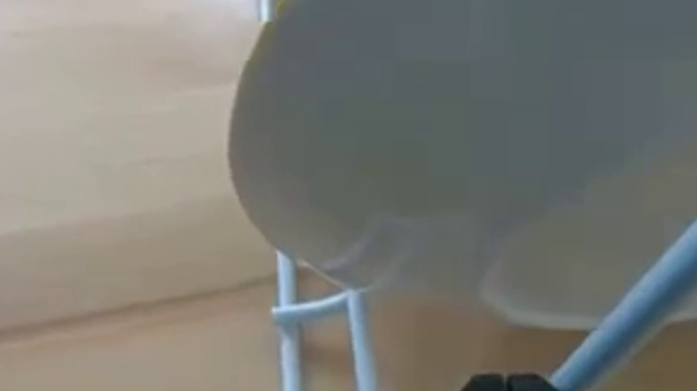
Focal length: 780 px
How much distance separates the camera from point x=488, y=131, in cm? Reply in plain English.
The distance from the camera to point x=488, y=131 is 11.5cm.
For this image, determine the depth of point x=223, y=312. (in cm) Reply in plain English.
Point x=223, y=312 sits 23.3cm from the camera.
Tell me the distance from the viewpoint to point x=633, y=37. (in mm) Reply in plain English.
Relative to the camera, point x=633, y=37 sits at a depth of 99mm.
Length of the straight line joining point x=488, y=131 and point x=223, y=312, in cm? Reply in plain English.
The estimated distance from point x=223, y=312 to point x=488, y=131 is 13.9cm.
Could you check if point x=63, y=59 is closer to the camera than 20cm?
no
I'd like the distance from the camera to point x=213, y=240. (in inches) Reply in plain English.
Point x=213, y=240 appears at a camera distance of 9.7in.
